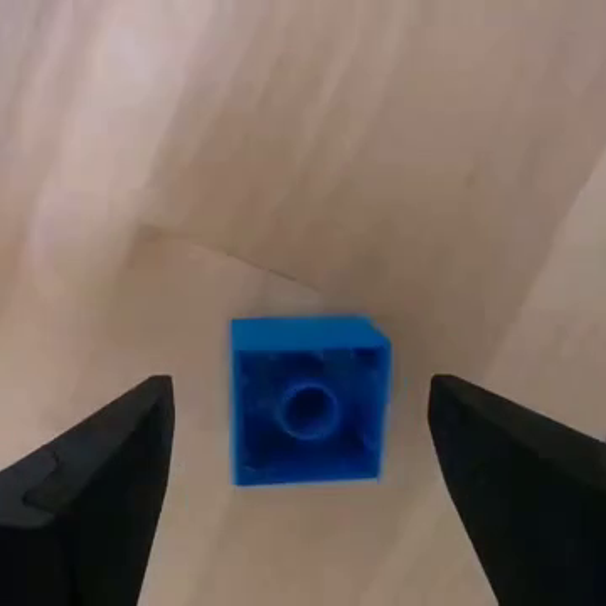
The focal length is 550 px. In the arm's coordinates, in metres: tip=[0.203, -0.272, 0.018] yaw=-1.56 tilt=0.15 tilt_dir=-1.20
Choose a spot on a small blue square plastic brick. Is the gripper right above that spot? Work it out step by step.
Small blue square plastic brick: pixel (312, 362)
Spot straight below the gripper: (293, 394)
Error right in the image: about 0.005 m
Error up in the image: about 0.005 m
Image right, in the arm's axes = (cos(yaw), sin(yaw)) = (cos(-1.56), sin(-1.56)) = (0.011, -1.000)
Image up, in the arm's axes = (-sin(yaw), cos(yaw)) = (1.000, 0.011)
Move = error right * image right + error up * image up = 0.005 * (0.011, -1.000) + 0.005 * (1.000, 0.011) = (0.005, -0.005) m
New position = tip + move = (0.203, -0.272) + (0.005, -0.005) = (0.208, -0.277) m
Distance to move = sqrt(0.005^2 + (-0.005)^2) = 0.007 m
Lined up (within 0.02 m)? 0.007 < 0.02, so yes
